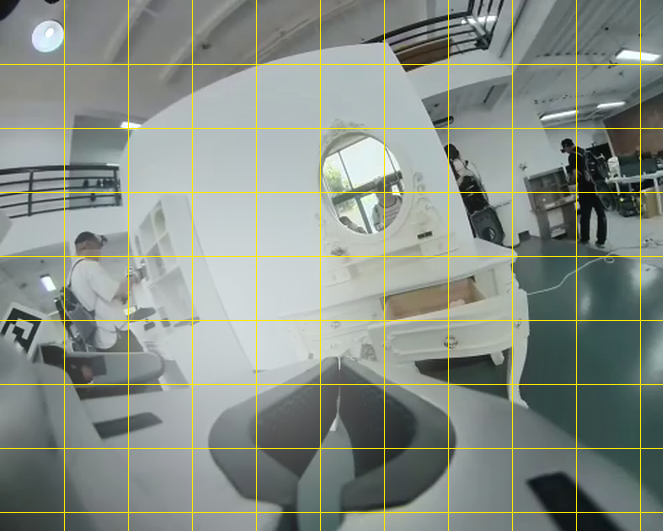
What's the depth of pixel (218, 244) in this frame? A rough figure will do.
152 cm

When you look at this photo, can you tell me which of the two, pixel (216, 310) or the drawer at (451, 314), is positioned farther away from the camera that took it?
pixel (216, 310)

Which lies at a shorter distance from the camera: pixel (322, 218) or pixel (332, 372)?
pixel (332, 372)

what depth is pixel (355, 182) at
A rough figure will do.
104 cm

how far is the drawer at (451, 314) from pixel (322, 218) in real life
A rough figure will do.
87 cm

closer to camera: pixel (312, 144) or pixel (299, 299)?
pixel (312, 144)

